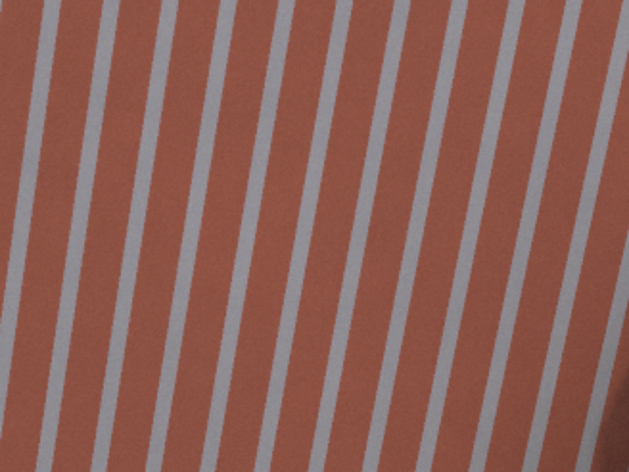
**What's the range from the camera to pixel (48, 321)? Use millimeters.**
164 mm

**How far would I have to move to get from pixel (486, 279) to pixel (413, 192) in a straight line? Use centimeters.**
2 cm

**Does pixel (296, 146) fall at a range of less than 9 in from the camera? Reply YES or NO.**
YES

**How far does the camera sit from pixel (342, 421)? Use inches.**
7 in

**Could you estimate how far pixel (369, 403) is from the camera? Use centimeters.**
17 cm

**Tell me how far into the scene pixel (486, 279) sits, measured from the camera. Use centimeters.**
17 cm

